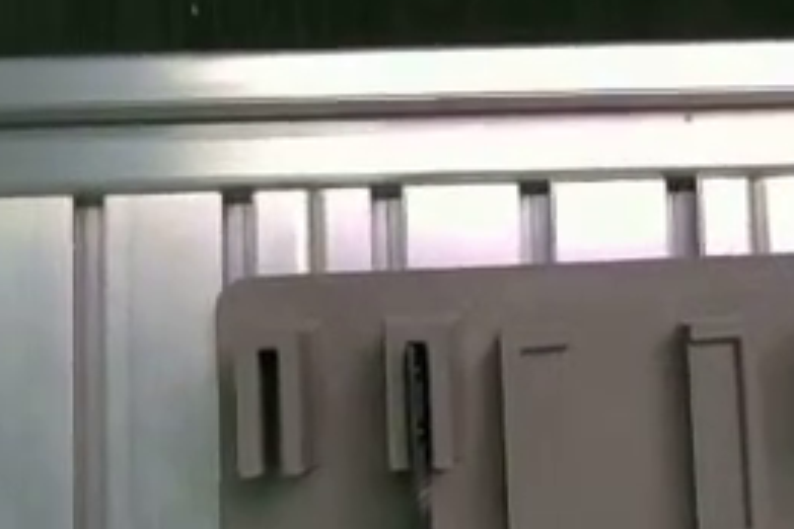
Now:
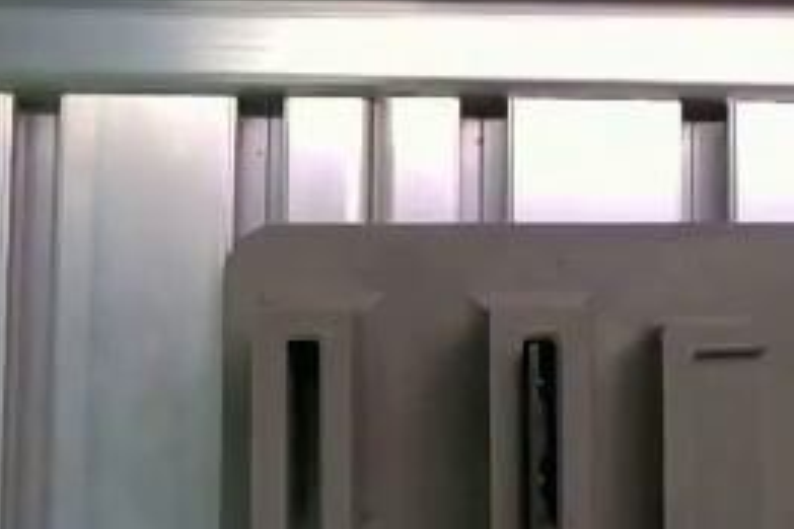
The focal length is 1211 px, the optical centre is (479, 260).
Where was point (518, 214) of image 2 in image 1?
[411, 263]
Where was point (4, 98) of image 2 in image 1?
[66, 199]
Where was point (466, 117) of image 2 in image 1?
[376, 198]
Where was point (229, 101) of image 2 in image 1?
[216, 195]
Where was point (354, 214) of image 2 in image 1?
[303, 267]
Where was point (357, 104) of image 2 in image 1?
[302, 193]
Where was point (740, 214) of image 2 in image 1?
[559, 257]
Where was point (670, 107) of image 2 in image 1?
[511, 187]
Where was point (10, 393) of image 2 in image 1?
[77, 396]
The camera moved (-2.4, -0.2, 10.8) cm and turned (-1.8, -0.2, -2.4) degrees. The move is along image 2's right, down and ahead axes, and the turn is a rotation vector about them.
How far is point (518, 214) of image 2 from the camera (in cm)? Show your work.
In image 1: (411, 263)
Lens distortion: small
Without the rotation = (411, 263) rotated by (1.8, 0.2, 2.4) degrees = (416, 222)
Shift in x = 416 - 518 = -102 px
Pixels from centre = 416 - 479 = -63 px
Depth = (focal length * move right - pixels from centre * move ahead) / shift = (1211 * (-2.4) - (-63) * 10.8) / (-102) = (-2906.4 - (-680.4)) / (-102) = -2226 / (-102) = 21.8 cm
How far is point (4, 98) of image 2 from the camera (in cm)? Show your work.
In image 1: (66, 199)
Lens distortion: small
Without the rotation = (66, 199) rotated by (1.8, 0.2, 2.4) degrees = (73, 144)
Shift in x = 73 - 4 = 69 px
Pixels from centre = 73 - 479 = -406 px
Depth = (focal length * move right - pixels from centre * move ahead) / shift = (1211 * (-2.4) - (-406) * 10.8) / 69 = (-2906.4 - (-4384.8)) / 69 = 1478.4 / 69 = 21.4 cm
